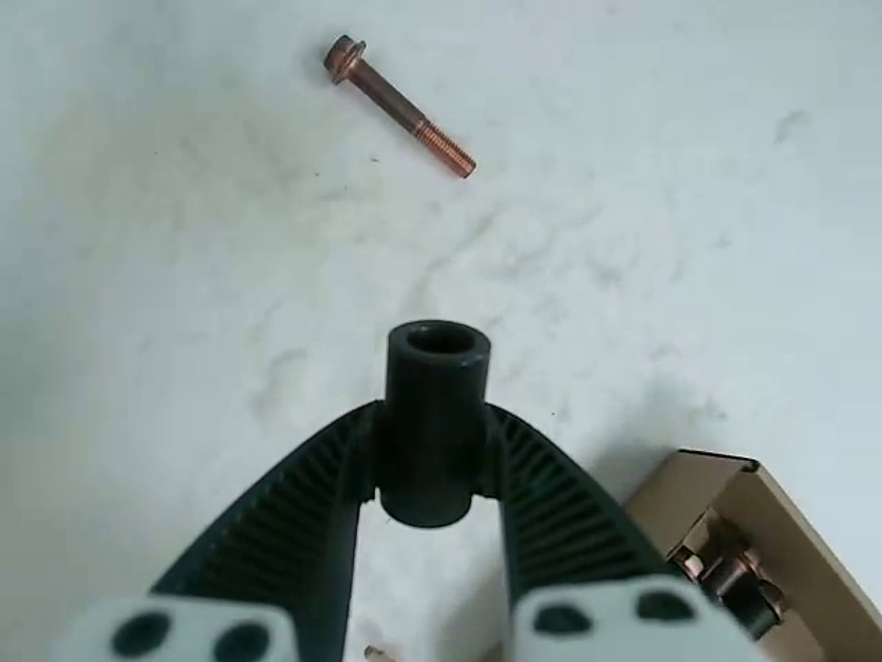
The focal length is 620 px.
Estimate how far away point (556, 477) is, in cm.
10.7
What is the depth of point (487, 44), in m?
0.285
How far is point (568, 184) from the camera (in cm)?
28.9
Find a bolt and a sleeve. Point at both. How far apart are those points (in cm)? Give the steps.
Bolt: pixel (397, 105), depth ≈ 26.1 cm
Sleeve: pixel (438, 362), depth ≈ 11.7 cm
Offset across the image ≈ 10.3 cm
Depth offset = 26.1 − 11.7 = 14.4 cm
Total distance = √(offset across the image² + depth offset²) = √(10.3² + 14.4²) = 17.7 cm
